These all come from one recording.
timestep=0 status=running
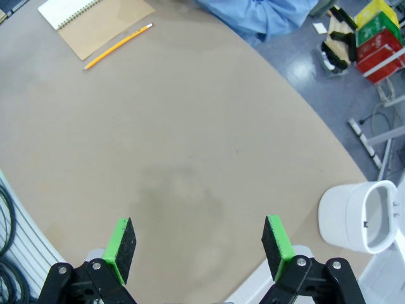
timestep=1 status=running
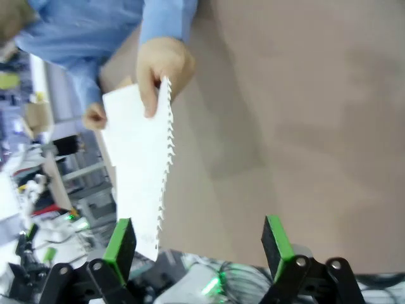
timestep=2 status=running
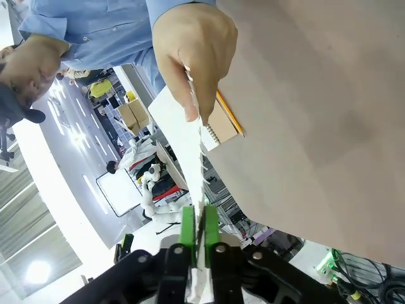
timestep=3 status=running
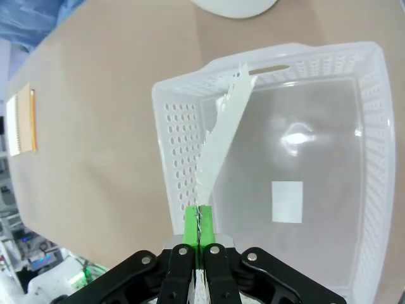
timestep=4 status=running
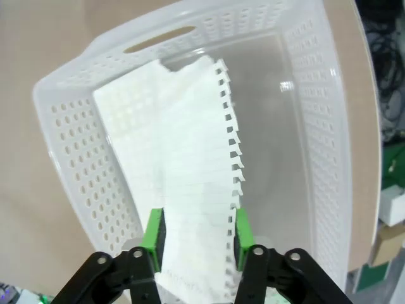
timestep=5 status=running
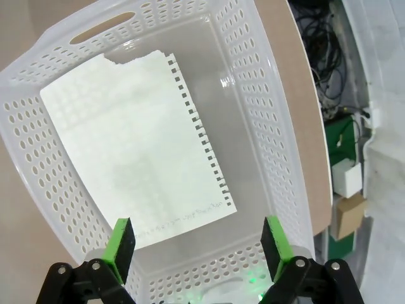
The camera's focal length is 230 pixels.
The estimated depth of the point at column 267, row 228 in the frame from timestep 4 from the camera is 23.2 centimetres.
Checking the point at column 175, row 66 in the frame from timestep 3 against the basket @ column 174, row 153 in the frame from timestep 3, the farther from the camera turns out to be the point at column 175, row 66 in the frame from timestep 3.
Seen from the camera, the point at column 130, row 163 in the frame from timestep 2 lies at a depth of 431.7 centimetres.
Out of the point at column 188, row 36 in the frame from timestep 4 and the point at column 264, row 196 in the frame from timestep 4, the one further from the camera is the point at column 264, row 196 in the frame from timestep 4.
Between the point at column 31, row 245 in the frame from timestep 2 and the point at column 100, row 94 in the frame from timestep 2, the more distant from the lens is the point at column 100, row 94 in the frame from timestep 2.
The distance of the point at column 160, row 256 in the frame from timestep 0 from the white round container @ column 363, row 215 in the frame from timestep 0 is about 36.4 centimetres.
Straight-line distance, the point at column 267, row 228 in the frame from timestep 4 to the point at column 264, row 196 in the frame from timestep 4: 3.9 centimetres.
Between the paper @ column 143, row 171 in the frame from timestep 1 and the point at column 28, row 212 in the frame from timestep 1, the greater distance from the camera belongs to the point at column 28, row 212 in the frame from timestep 1.
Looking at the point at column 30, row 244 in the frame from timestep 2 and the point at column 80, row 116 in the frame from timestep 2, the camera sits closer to the point at column 30, row 244 in the frame from timestep 2.
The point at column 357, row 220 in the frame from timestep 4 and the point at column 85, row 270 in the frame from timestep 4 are 27.7 centimetres apart.
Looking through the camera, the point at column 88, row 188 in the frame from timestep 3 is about 42.4 centimetres away.
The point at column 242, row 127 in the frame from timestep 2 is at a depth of 45.7 centimetres.
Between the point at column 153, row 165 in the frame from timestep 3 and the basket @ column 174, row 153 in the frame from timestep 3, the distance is 10.4 centimetres.
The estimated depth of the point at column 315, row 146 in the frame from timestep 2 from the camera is 29.2 centimetres.
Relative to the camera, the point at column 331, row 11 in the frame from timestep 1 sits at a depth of 21.7 centimetres.
